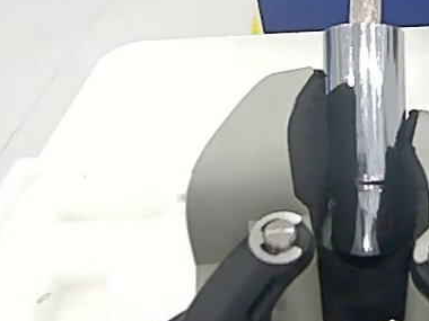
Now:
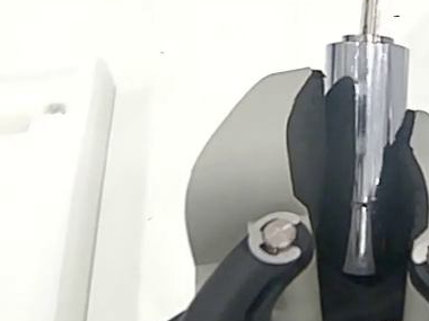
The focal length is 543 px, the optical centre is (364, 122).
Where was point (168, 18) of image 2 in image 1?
hidden
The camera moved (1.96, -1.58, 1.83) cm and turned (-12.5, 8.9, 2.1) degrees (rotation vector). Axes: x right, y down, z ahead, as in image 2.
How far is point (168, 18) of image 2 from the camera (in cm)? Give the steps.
Match in image 1: hidden, so can't triangulate
Depth ≈ 52.9 cm
